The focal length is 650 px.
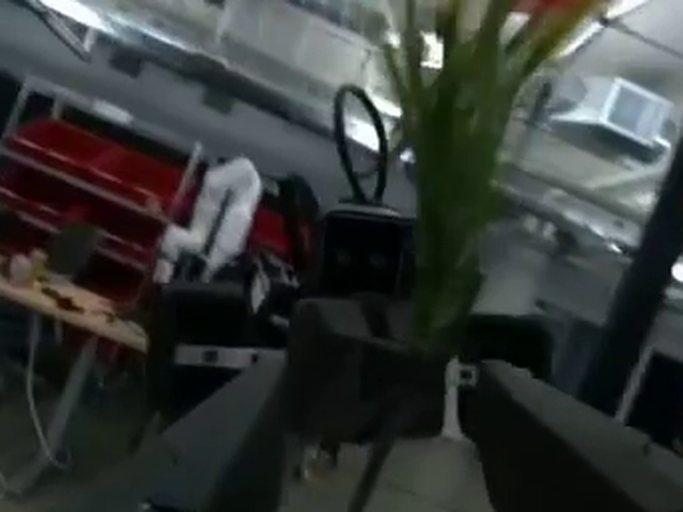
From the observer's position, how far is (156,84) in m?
4.678

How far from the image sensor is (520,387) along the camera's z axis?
0.093 m

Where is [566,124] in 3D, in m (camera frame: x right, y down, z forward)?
(1.439, -0.839, 4.198)

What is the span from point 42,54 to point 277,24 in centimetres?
167.2

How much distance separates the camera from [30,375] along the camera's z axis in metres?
3.243

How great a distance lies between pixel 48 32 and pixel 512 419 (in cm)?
519.8

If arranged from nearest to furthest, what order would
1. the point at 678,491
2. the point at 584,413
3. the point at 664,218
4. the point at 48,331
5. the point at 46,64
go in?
the point at 678,491
the point at 584,413
the point at 664,218
the point at 48,331
the point at 46,64

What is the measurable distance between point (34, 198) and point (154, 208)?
2.531 ft

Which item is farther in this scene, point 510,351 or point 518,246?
point 518,246

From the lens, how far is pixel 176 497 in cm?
6.1

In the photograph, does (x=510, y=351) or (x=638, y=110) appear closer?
(x=510, y=351)

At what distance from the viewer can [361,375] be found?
246 millimetres

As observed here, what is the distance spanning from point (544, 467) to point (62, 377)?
3750 millimetres

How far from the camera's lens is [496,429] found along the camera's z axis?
0.094 metres

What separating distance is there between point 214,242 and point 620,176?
3.477 metres

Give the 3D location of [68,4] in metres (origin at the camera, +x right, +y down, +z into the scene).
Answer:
(-1.949, -1.788, 4.596)

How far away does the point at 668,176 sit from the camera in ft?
2.204

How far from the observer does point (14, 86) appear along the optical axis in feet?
14.224

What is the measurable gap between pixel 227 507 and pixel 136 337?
2797 millimetres

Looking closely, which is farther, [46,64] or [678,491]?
[46,64]

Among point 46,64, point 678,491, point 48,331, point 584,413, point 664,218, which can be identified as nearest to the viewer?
point 678,491

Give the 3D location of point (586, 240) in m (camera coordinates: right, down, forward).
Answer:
(1.860, -0.117, 4.955)

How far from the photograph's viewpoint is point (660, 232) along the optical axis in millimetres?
662
